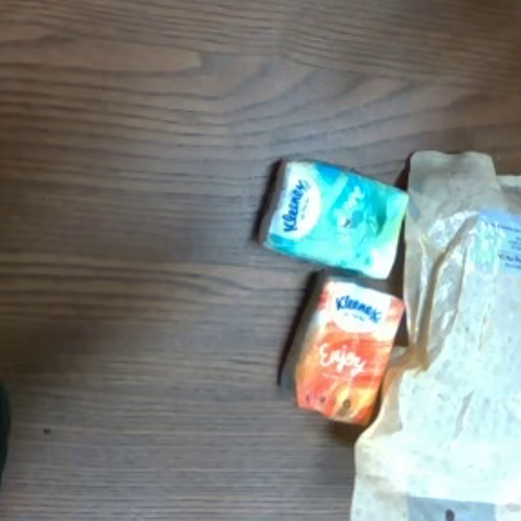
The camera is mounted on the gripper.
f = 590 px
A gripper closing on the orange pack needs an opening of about 53 mm.
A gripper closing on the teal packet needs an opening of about 53 mm.
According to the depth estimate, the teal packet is 327 mm from the camera.
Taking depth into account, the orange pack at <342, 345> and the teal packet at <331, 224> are 69 mm apart.
